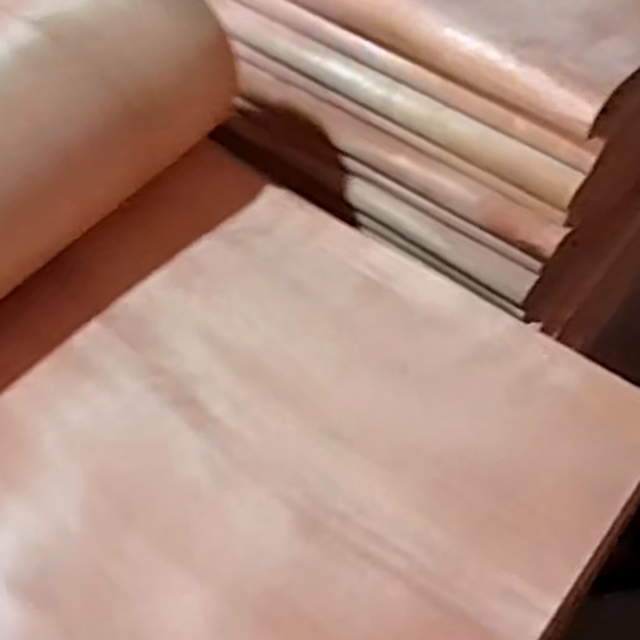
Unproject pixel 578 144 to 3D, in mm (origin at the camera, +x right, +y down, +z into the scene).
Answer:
(258, -175, 802)

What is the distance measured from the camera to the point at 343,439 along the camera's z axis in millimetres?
686

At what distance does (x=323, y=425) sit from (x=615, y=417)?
247mm

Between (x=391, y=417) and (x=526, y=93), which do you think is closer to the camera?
(x=391, y=417)

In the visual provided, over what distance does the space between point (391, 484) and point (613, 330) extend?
870 mm

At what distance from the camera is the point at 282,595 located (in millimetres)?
585

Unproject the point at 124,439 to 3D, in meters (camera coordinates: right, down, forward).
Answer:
(-0.157, 0.095, 0.643)

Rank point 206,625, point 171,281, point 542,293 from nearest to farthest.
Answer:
point 206,625, point 171,281, point 542,293

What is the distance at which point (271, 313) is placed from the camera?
0.764 meters

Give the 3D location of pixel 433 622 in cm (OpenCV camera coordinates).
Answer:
(8.1, 21.6, 57.8)

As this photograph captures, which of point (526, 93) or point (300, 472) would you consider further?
point (526, 93)

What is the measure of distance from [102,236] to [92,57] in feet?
0.684

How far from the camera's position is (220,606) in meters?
0.575

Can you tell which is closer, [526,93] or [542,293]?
[526,93]

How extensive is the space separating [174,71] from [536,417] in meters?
0.453

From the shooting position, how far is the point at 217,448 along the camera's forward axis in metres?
0.658

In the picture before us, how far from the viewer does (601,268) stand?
105.9 centimetres

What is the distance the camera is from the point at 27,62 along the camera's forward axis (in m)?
0.644

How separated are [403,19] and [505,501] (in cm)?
50.3

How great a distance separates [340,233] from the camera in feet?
2.771

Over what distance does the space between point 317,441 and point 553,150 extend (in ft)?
1.293

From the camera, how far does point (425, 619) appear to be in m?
0.580

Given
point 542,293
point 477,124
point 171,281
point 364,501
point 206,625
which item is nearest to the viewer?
point 206,625
